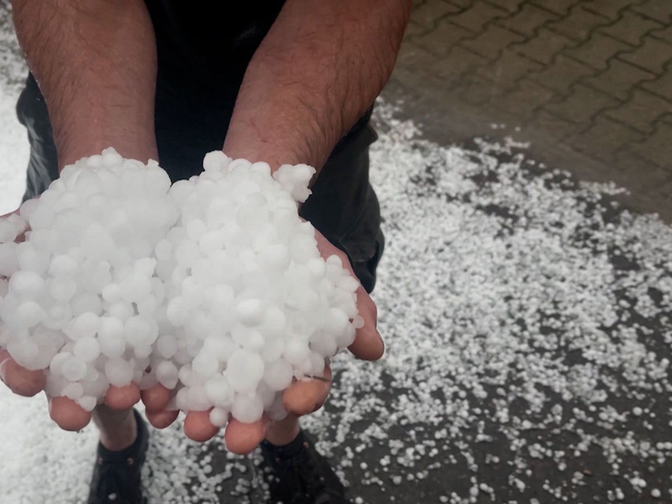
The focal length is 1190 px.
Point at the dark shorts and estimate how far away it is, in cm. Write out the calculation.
Position in the image: (323, 209)
Opposite edges: (16, 112), (379, 209)
Size in pixels = sqrt((379 - 16)^2 + (209 - 112)^2) = 376 px
Physical size: about 33.5 cm
Depth = focal length * physical size / size in pixels = 1190 * 33.5 / 376 = 106.0 cm
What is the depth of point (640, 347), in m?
1.391
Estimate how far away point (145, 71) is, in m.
0.992
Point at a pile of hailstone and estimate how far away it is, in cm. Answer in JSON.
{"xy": [167, 283], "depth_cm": 84.9}
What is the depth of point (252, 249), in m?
0.832
